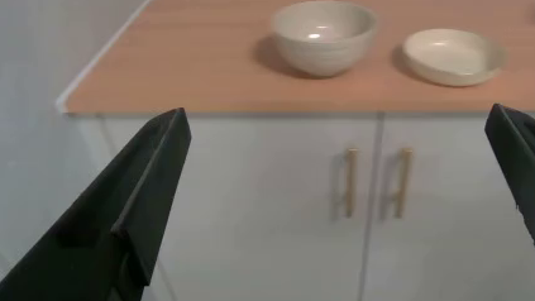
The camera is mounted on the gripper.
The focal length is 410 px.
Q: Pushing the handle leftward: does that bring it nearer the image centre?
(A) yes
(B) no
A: (A) yes
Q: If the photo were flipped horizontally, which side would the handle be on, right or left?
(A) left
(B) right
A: (A) left
